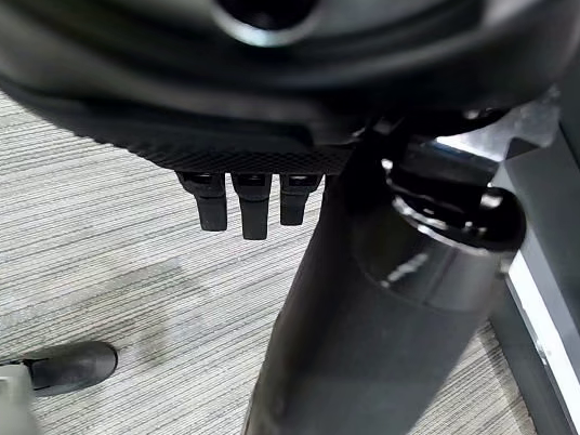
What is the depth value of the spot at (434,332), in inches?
2.5 inches
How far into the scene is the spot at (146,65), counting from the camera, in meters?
0.051 meters
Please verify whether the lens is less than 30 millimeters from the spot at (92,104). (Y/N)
N
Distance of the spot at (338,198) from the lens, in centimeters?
7.0 centimeters
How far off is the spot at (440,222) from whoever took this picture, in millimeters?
60 millimeters
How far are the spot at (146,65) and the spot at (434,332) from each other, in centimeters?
6.9 centimeters
